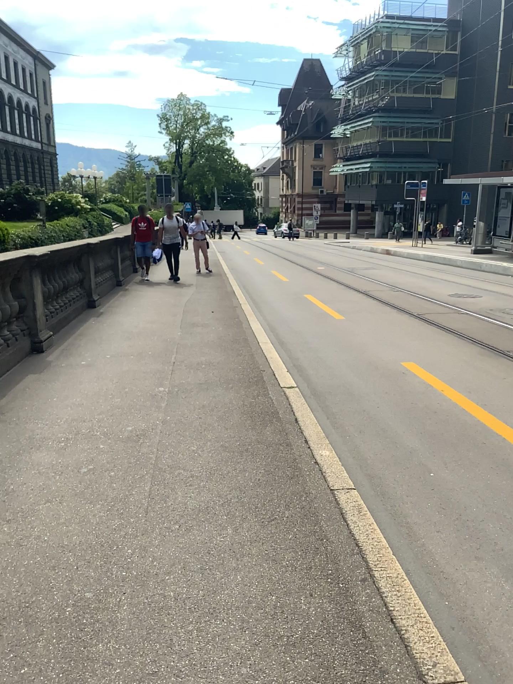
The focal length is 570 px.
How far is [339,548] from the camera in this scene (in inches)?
99.1

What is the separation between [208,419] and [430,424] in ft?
5.32

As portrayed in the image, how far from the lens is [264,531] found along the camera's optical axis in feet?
8.65

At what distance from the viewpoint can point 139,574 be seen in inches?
90.7

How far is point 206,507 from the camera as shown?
2.84 metres

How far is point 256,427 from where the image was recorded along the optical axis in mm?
3855

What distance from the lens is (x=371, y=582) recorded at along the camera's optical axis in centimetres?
229

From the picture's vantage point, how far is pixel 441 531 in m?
2.84

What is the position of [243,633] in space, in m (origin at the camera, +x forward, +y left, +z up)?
(2.01, 0.04, -1.05)

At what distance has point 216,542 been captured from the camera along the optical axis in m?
2.54

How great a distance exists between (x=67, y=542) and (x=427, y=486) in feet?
6.53

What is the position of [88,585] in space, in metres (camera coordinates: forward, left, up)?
(2.23, 0.65, -0.98)

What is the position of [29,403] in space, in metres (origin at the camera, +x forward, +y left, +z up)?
(4.24, 1.68, -0.51)

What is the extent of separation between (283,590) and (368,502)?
1.00m

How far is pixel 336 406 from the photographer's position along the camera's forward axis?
4.52m

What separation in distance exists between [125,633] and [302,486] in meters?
1.32

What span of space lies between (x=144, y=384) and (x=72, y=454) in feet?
4.41

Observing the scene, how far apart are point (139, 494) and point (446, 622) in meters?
1.55
